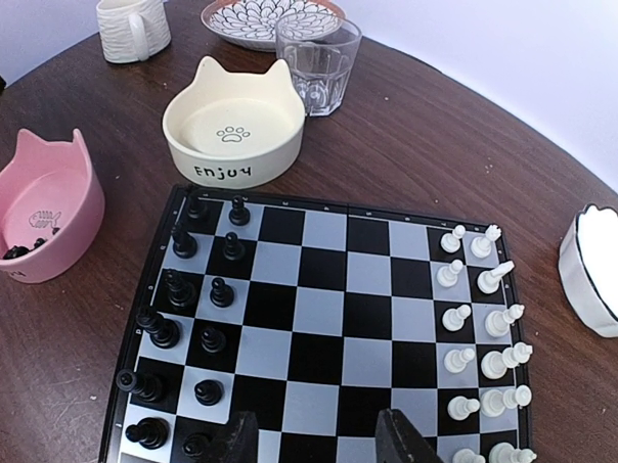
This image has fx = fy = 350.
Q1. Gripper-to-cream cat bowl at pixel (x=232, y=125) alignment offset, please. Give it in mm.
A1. I'd say 79mm left and 64mm up.

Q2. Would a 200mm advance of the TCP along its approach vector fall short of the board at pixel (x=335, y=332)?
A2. No

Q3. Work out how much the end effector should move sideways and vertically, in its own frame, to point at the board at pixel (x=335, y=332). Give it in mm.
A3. You'd move 12mm right and 52mm down.

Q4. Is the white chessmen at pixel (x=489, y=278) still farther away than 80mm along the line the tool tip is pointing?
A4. Yes

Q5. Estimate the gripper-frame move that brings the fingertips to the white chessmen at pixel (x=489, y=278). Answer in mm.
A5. Go 128mm right, 30mm down and 140mm forward.

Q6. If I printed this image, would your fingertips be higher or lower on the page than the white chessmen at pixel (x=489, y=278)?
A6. The fingertips are lower in the image.

